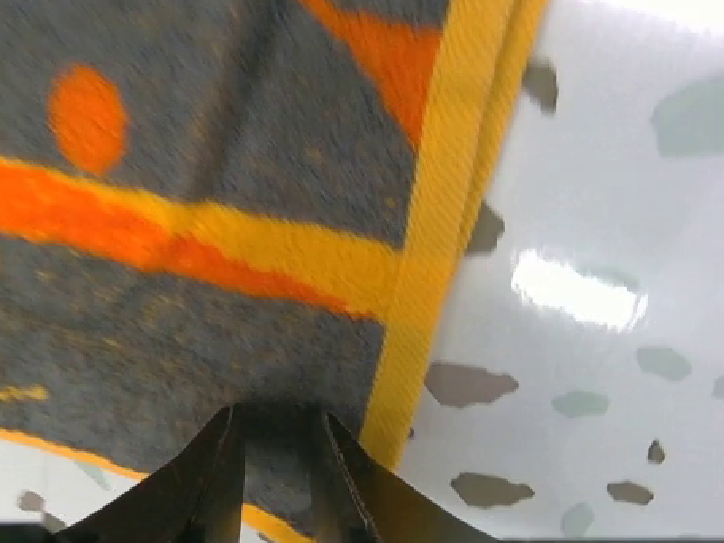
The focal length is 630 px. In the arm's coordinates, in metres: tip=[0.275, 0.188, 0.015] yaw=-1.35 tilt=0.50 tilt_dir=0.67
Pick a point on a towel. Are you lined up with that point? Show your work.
Towel: at (86, 202)
Where the gripper would land: (276, 419)
Offset right in the picture ≈ -0.042 m
Offset up in the picture ≈ 0.050 m
Picture right, in the arm's axes = (cos(yaw), sin(yaw)) = (cos(-1.35), sin(-1.35)) = (0.219, -0.976)
Picture up, in the arm's axes = (-sin(yaw), cos(yaw)) = (0.976, 0.219)
Move = offset right * picture right + offset up * picture up = -0.042 * (0.219, -0.976) + 0.050 * (0.976, 0.219) = (0.040, 0.052) m
Goal = tip + move = (0.275, 0.188) + (0.040, 0.052) = (0.315, 0.240) m
Distance to move = sqrt(0.040^2 + 0.052^2) = 0.066 m
Lined up (within 0.02 m)? 0.066 >= 0.02, so no
